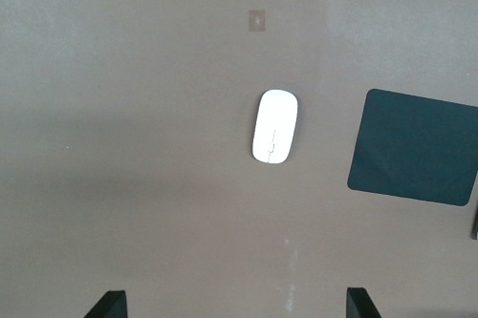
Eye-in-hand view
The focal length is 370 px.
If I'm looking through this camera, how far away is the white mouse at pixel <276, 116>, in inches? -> The white mouse at pixel <276, 116> sits about 21.7 in away.
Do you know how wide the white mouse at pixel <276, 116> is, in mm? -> I'd estimate 56 mm.
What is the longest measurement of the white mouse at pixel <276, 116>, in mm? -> Somewhere around 113 mm.
